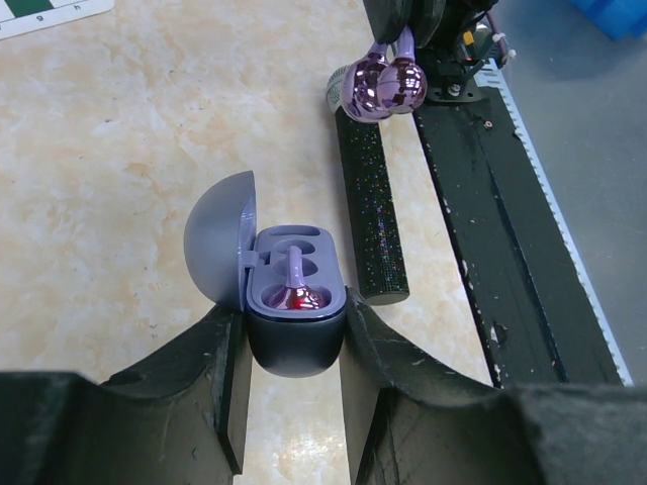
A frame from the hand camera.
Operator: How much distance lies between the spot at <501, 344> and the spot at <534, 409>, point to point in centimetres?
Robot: Roughly 37.8 cm in a straight line.
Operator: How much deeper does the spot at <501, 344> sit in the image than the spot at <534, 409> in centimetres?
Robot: It's 34.6 cm deeper.
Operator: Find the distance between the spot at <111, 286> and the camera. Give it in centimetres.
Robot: Depth: 31.8 cm.
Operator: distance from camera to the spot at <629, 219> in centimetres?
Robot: Looks like 47.9 cm.
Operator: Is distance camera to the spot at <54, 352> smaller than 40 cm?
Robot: yes
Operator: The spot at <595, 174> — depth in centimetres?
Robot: Depth: 49.6 cm.
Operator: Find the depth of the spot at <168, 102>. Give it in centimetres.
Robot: Its depth is about 40.0 cm.
